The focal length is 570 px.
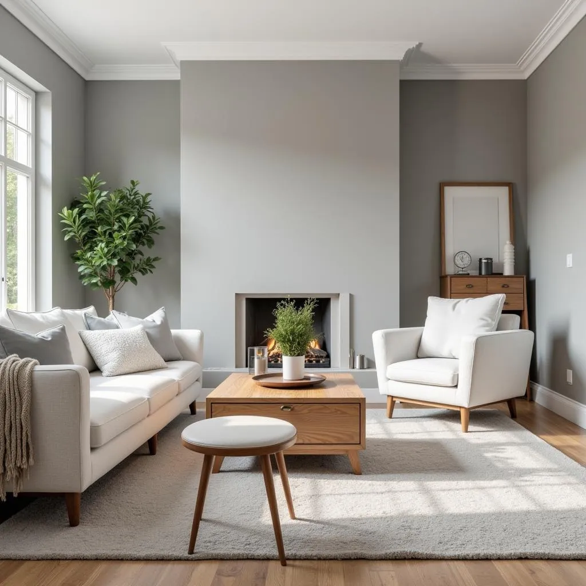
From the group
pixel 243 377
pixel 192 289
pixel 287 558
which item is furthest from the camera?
pixel 192 289

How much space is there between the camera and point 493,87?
5266 mm

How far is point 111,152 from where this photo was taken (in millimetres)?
5309

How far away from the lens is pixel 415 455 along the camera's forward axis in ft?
10.4

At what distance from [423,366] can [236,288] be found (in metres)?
1.78

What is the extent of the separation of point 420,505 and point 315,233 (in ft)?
9.41

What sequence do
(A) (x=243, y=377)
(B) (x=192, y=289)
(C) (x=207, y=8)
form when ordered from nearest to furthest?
1. (A) (x=243, y=377)
2. (C) (x=207, y=8)
3. (B) (x=192, y=289)

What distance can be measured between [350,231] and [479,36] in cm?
188

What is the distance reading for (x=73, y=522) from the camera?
2.23m

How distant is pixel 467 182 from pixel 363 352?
6.15 ft

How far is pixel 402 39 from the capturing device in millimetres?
4691

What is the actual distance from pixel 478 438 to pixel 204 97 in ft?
11.5

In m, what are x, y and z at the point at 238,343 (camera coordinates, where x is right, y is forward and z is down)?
(-0.48, 4.98, 0.44)

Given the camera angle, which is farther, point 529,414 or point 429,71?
point 429,71

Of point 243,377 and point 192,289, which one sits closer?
point 243,377

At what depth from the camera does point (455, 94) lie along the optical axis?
5266 millimetres

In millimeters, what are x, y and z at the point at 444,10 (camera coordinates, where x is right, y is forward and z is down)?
(1116, 4168, -2083)

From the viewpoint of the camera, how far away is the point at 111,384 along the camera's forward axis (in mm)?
3129

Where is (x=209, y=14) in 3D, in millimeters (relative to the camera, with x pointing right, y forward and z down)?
(-627, 4254, -2096)

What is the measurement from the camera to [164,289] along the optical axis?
208 inches

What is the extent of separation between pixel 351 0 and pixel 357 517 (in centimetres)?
347

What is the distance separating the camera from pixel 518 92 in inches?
207

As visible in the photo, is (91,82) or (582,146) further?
(91,82)
